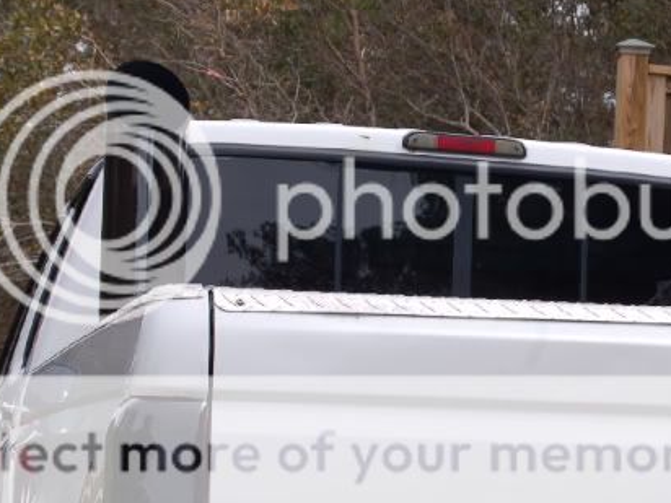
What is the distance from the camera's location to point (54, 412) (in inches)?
140

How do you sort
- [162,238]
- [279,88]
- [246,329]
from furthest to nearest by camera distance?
1. [279,88]
2. [162,238]
3. [246,329]

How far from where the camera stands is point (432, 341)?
2848mm

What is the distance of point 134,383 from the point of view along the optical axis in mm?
2815

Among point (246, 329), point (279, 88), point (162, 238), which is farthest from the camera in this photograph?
point (279, 88)

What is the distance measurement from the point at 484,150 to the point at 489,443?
178cm

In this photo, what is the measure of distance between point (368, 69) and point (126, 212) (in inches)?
756

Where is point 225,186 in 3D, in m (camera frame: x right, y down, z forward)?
(-0.26, -0.15, 4.48)

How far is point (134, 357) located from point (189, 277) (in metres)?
1.52

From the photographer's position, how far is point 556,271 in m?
4.67

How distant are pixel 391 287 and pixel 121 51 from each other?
67.1 feet

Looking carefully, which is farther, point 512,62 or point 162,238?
point 512,62

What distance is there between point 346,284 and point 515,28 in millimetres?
19833

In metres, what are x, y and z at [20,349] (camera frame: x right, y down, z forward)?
(-0.85, 0.27, 5.15)

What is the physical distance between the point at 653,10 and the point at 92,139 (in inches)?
349

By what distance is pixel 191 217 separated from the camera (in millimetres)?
4403

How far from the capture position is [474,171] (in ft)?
15.0

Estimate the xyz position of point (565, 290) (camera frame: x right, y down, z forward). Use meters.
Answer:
(0.58, 0.10, 4.66)

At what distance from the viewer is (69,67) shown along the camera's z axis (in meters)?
21.4

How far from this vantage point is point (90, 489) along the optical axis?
294 cm

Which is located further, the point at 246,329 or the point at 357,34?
the point at 357,34

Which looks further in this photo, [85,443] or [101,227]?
[101,227]

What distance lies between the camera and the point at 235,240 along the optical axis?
4.43 metres
